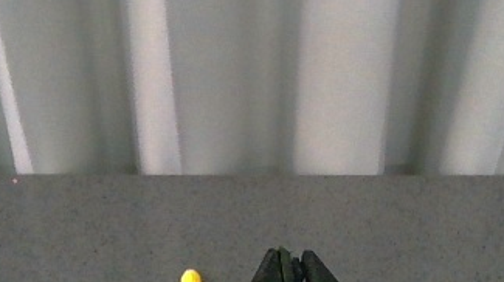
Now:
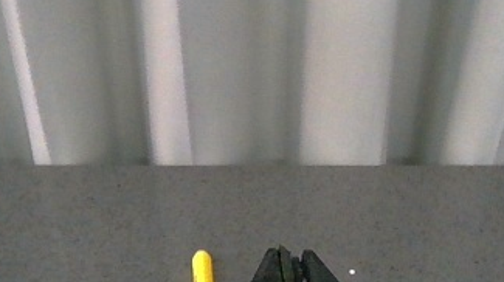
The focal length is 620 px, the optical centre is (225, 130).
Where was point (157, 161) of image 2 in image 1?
[145, 170]
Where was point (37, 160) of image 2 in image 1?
[19, 168]
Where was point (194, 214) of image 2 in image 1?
[183, 228]
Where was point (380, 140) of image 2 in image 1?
[378, 148]
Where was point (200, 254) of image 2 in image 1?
[189, 273]
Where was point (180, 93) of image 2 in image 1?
[169, 101]
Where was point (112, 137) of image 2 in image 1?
[98, 144]
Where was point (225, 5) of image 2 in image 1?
[216, 8]
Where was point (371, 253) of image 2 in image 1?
[369, 271]
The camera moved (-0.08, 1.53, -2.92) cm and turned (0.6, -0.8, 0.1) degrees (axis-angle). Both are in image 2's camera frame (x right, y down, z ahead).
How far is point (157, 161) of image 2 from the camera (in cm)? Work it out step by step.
Match in image 1: (145, 170)
Lens distortion: small
Corrected for the turn = (145, 170) rotated by (-0.6, 0.8, -0.1) degrees = (154, 177)
Shift in y = 177 - 161 = 16 px
Pixels from centre = 177 - 130 = 47 px
Depth = (focal length · move down - pixels from centre · move ahead) / shift = (620 · 1.53 - 47 · (-2.92)) / 16 = (948.6 - (-137.24)) / 16 = 1085.84 / 16 = 67.9 cm
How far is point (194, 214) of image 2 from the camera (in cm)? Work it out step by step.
Match in image 1: (183, 228)
Lens distortion: small
Corrected for the turn = (183, 228) rotated by (-0.6, 0.8, -0.1) degrees = (192, 235)
Shift in y = 235 - 214 = 21 px
Pixels from centre = 235 - 130 = 105 px
Depth = (focal length · move down - pixels from centre · move ahead) / shift = (620 · 1.53 - 105 · (-2.92)) / 21 = (948.6 - (-306.6)) / 21 = 1255.2 / 21 = 59.8 cm
